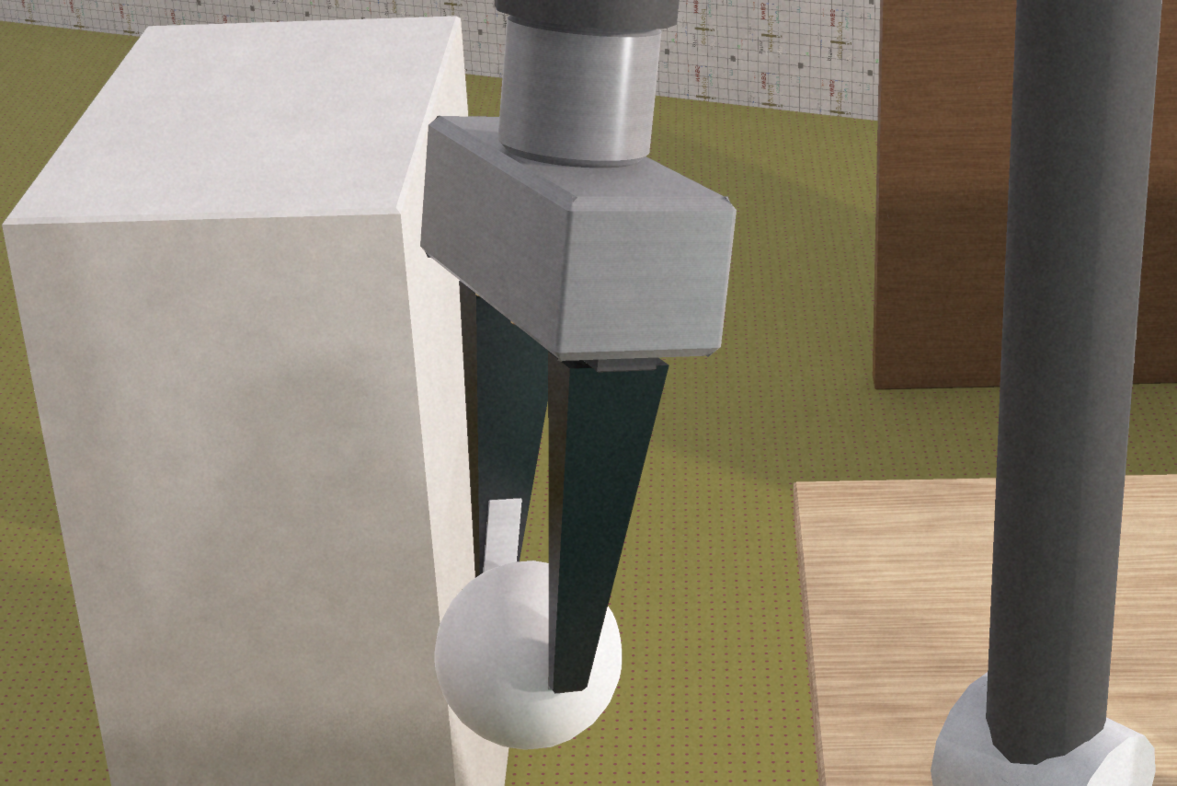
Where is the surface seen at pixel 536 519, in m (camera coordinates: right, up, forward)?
(-0.074, -0.180, 2.924)

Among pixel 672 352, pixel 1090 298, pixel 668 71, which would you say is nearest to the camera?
pixel 672 352

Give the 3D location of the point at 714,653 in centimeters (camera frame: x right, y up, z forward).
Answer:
(16.1, -33.2, 261.4)

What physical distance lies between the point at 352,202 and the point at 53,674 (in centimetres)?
119.7

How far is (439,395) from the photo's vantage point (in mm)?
1890

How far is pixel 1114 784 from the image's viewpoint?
1017 millimetres

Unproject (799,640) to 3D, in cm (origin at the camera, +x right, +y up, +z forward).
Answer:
(27.1, -31.7, 263.2)

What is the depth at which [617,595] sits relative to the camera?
2.742 metres

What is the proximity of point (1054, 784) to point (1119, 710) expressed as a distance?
0.268 metres

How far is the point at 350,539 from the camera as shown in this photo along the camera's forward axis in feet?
5.961

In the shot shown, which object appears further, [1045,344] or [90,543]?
[90,543]

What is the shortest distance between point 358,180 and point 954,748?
860 mm

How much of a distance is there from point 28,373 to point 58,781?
3.700 ft

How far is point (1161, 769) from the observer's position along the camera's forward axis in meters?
1.203

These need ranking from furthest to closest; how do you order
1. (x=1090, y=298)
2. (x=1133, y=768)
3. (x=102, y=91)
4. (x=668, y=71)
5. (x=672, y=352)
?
(x=668, y=71)
(x=102, y=91)
(x=1133, y=768)
(x=1090, y=298)
(x=672, y=352)

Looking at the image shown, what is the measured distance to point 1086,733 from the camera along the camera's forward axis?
1.007m

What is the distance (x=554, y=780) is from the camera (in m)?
2.403

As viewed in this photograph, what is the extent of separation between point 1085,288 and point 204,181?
1.018m

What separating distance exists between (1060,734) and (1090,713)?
0.69 inches

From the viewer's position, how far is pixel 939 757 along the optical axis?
3.441 feet

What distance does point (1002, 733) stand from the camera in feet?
3.345

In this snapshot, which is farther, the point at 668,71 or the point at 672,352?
the point at 668,71
